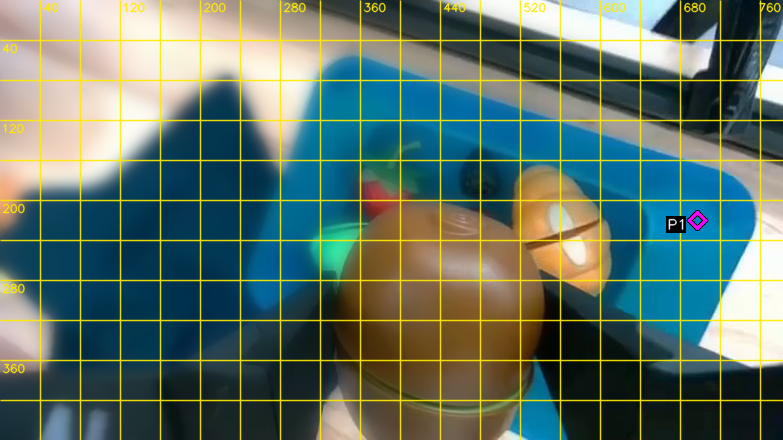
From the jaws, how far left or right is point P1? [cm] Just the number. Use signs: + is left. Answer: -13.0
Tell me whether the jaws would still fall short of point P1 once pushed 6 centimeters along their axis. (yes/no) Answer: Yes.
